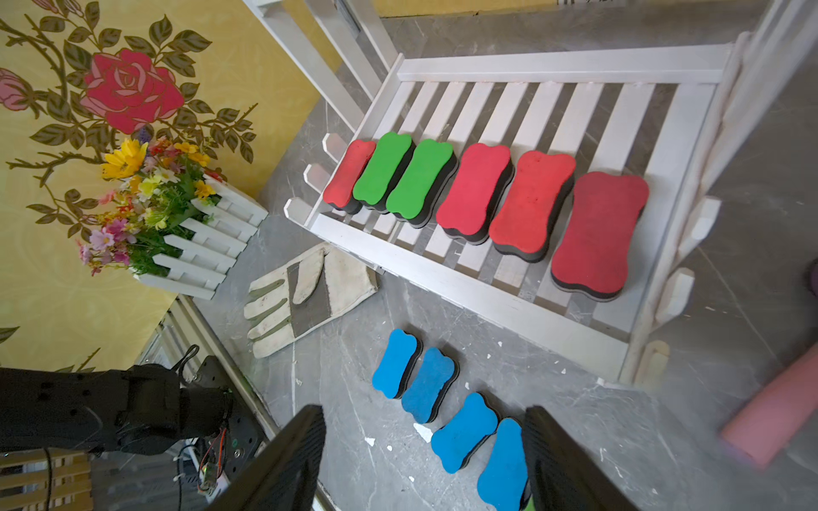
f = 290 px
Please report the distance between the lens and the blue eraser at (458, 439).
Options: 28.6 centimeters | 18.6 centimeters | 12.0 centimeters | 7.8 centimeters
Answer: 28.6 centimeters
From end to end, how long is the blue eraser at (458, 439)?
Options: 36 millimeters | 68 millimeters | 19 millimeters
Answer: 68 millimeters
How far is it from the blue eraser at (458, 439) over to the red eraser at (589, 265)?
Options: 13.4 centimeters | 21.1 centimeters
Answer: 21.1 centimeters
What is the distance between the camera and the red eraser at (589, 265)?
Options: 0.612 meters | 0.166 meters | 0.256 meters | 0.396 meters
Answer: 0.166 meters
